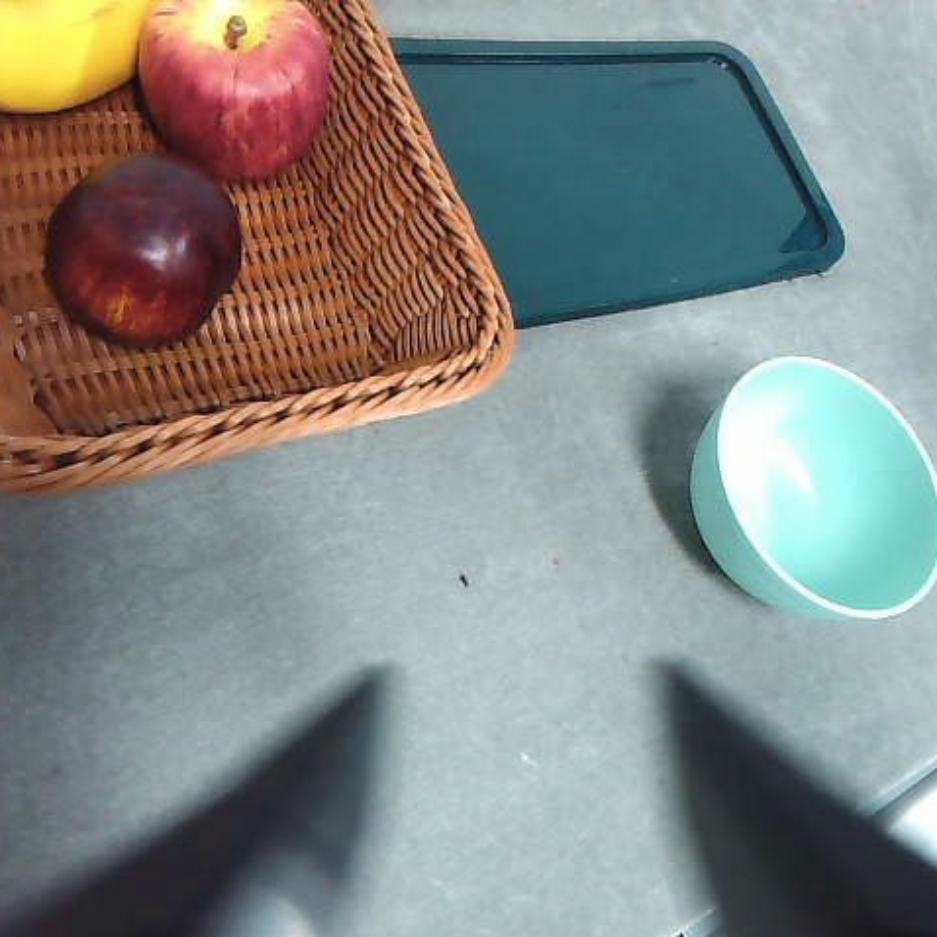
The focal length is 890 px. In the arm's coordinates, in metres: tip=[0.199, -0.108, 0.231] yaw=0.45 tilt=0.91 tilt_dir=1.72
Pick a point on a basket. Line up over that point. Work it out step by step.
Basket: pixel (279, 353)
Going straight down, the gripper lands at: (305, 849)
Offset right in the picture ≈ -0.034 m
Offset up in the picture ≈ 0.181 m
Picture right, in the arm's axes = (cos(yaw), sin(yaw)) = (cos(0.45), sin(0.45)) = (0.900, 0.435)
Picture up, in the arm's axes = (-sin(yaw), cos(yaw)) = (-0.435, 0.900)
Move = offset right × picture right + offset up × picture up = -0.034 × (0.900, 0.435) + 0.181 × (-0.435, 0.900) = (-0.109, 0.148) m
Goal = tip + move = (0.199, -0.108) + (-0.109, 0.148) = (0.090, 0.040) m
Length of the move = √((-0.109)² + 0.148²) = 0.184 m
Lined up already (within 0.02 m)? 0.184 ≥ 0.02, so no
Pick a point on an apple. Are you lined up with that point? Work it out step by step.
Apple: pixel (240, 83)
Going straight down, the gripper lands at: (305, 849)
Offset right in the picture ≈ -0.063 m
Offset up in the picture ≈ 0.245 m
Picture right, in the arm's axes = (cos(yaw), sin(yaw)) = (cos(0.45), sin(0.45)) = (0.900, 0.435)
Picture up, in the arm's axes = (-sin(yaw), cos(yaw)) = (-0.435, 0.900)
Move = offset right × picture right + offset up × picture up = -0.063 × (0.900, 0.435) + 0.245 × (-0.435, 0.900) = (-0.163, 0.193) m
Goal = tip + move = (0.199, -0.108) + (-0.163, 0.193) = (0.036, 0.085) m
Length of the move = √((-0.163)² + 0.193²) = 0.253 m
Lined up (within 0.02 m)? 0.253 ≥ 0.02, so no
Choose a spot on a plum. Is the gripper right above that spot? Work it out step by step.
Plum: pixel (142, 247)
Going straight down, the gripper lands at: (305, 849)
Offset right in the picture ≈ -0.082 m
Offset up in the picture ≈ 0.172 m
Picture right, in the arm's axes = (cos(yaw), sin(yaw)) = (cos(0.45), sin(0.45)) = (0.900, 0.435)
Picture up, in the arm's axes = (-sin(yaw), cos(yaw)) = (-0.435, 0.900)
Move = offset right × picture right + offset up × picture up = -0.082 × (0.900, 0.435) + 0.172 × (-0.435, 0.900) = (-0.149, 0.119) m
Goal = tip + move = (0.199, -0.108) + (-0.149, 0.119) = (0.050, 0.011) m
Length of the move = √((-0.149)² + 0.119²) = 0.191 m
Lined up (within 0.02 m)? 0.191 ≥ 0.02, so no
